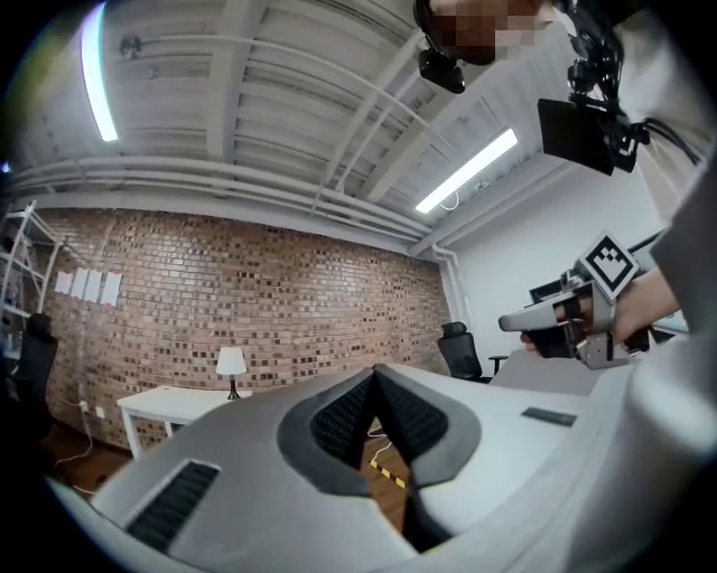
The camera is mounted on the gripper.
Question: What's the camera depth reading for the spot at (458, 304)? No need to be exact.
Answer: 236 cm.

Question: What's the camera depth reading for the spot at (506, 338)? No need to be exact.
Answer: 188 cm.

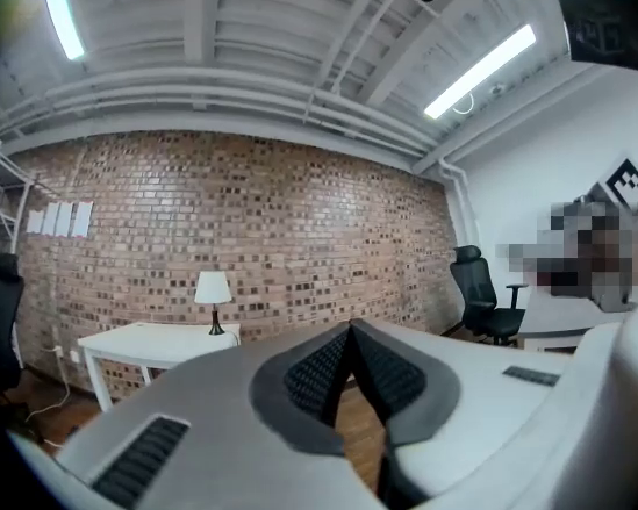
Question: What's the camera depth reading for the spot at (330, 189)? No need to be exact.
Answer: 154 cm.

Question: What's the camera depth reading for the spot at (325, 178)? No need to be exact.
Answer: 154 cm.

